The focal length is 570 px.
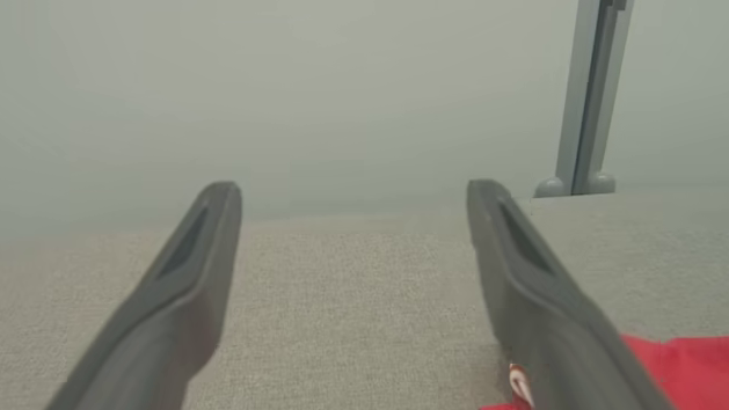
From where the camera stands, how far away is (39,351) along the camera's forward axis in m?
0.334

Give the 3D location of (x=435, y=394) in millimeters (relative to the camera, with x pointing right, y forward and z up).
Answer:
(35, 290, -94)

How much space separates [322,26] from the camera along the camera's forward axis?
25.64 inches

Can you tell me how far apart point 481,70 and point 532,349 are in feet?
2.166

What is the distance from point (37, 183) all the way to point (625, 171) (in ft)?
2.582

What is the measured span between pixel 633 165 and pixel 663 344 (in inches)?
22.47

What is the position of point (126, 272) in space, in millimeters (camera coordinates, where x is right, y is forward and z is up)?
(-167, 405, -47)

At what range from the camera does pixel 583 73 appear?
720 millimetres

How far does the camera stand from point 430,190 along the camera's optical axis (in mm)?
773

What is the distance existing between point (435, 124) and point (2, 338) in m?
0.526

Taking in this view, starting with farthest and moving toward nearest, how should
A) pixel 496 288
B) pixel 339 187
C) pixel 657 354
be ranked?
pixel 339 187 → pixel 657 354 → pixel 496 288

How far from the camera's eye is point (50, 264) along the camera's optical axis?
0.424m

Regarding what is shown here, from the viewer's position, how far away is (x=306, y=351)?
0.321 meters

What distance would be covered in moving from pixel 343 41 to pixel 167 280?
24.34 inches

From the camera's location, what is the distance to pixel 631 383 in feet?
0.218

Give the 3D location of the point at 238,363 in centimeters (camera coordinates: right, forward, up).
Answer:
(-6.8, 31.5, -8.5)

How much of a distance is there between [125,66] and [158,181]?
0.152m

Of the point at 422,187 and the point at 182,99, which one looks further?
the point at 422,187

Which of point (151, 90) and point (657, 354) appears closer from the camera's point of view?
point (657, 354)

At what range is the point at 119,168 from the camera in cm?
70.8

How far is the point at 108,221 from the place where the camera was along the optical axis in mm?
739

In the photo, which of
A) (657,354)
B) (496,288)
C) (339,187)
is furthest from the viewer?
(339,187)

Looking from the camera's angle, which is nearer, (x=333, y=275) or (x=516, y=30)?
(x=333, y=275)
